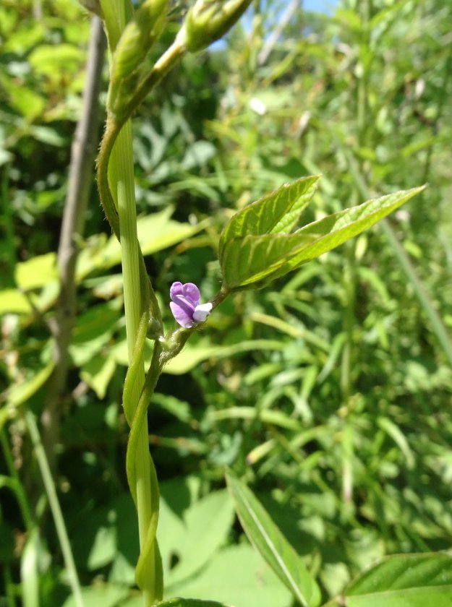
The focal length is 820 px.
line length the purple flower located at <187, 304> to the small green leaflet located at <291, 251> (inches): 0.7
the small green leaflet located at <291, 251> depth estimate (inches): 4.2
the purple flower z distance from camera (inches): 4.5
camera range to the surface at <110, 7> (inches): 4.1
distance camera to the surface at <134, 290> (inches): 4.4
